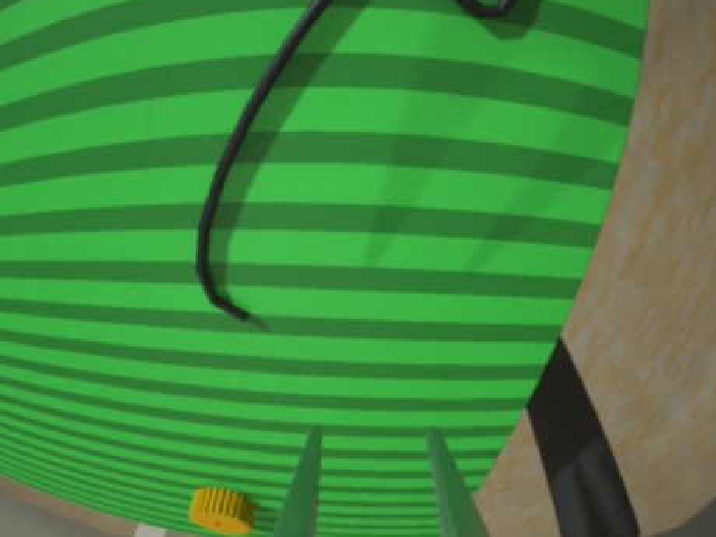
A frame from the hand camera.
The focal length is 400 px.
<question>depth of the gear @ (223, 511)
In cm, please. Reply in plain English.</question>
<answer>22.2cm, roughly.</answer>
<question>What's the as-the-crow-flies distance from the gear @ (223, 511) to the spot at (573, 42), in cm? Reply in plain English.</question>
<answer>They're about 30.3cm apart.</answer>
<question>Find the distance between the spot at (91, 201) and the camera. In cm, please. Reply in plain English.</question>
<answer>About 12.2cm.</answer>
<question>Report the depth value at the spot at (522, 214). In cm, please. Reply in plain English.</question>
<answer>12.3cm, roughly.</answer>
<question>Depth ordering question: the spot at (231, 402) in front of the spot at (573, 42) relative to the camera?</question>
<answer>No</answer>
